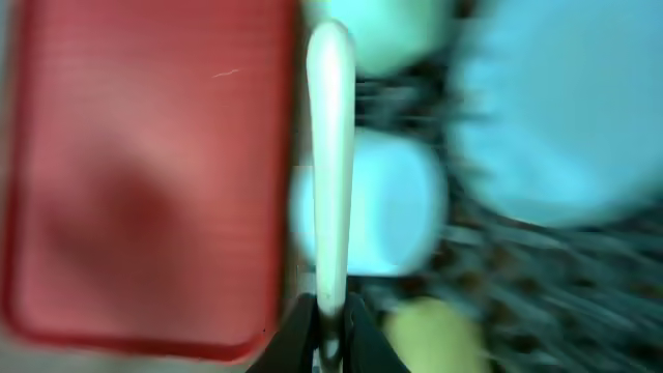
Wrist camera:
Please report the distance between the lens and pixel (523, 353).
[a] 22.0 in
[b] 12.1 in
[b]
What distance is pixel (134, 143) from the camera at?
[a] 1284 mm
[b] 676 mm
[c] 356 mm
[c]
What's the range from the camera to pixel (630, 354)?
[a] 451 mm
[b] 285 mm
[b]
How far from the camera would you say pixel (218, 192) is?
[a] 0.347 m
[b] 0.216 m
[a]
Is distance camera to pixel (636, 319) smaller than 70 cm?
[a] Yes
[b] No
[a]
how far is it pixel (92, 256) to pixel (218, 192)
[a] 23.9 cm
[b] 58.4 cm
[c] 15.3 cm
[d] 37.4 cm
[c]
